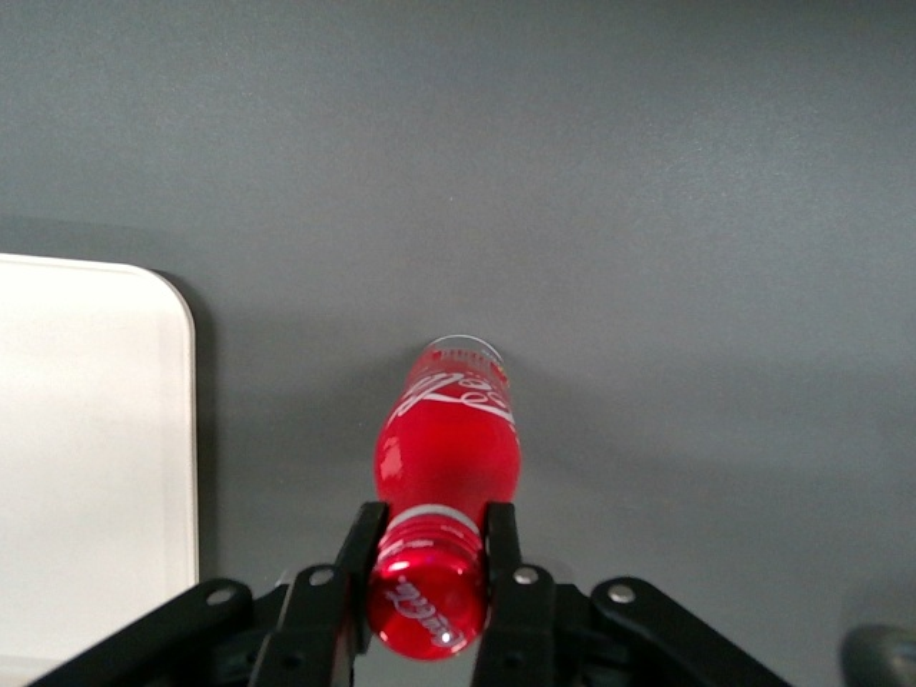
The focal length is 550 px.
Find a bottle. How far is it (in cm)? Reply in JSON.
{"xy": [447, 450], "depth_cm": 16.7}
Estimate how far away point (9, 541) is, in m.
0.320
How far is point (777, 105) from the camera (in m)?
0.269
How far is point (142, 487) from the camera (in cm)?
31.2
